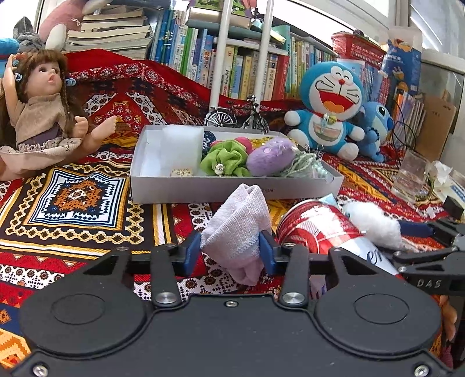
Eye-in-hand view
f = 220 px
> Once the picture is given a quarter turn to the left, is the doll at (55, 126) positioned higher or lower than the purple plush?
lower
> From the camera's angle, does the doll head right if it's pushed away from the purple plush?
no
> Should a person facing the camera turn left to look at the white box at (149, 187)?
no
